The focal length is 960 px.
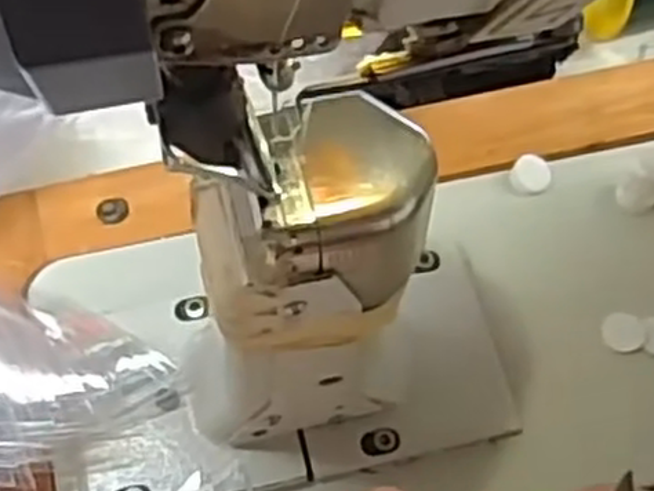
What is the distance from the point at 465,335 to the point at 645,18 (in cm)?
27.1

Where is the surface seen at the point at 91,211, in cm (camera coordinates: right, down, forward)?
(-12.0, -1.7, 49.7)

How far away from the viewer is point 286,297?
30.9cm

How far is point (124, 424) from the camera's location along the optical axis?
1.412 ft

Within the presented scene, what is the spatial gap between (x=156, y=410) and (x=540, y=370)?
0.181m

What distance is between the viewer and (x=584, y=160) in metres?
0.504

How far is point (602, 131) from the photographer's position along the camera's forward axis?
528mm

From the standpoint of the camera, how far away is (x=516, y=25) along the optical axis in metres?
0.225

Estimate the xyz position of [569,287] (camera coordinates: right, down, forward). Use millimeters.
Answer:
(120, 21, 478)

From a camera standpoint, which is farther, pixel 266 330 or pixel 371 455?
pixel 371 455

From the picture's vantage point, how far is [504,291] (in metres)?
0.474

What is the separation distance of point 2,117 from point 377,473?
24.7 centimetres

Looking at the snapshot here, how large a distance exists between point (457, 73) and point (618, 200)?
0.120 m

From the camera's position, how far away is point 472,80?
21.78 inches

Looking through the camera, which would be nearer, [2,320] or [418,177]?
[418,177]

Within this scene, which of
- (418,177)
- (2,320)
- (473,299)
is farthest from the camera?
(473,299)

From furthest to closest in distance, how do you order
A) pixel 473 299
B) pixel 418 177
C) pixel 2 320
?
pixel 473 299
pixel 2 320
pixel 418 177

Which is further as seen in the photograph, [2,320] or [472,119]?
[472,119]

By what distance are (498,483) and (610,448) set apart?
5.4 centimetres

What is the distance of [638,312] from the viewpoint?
0.470 m

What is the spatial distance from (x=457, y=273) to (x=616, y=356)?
0.086m

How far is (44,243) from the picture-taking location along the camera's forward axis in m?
0.486

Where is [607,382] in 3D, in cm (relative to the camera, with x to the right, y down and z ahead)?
(13.3, 6.5, 45.1)
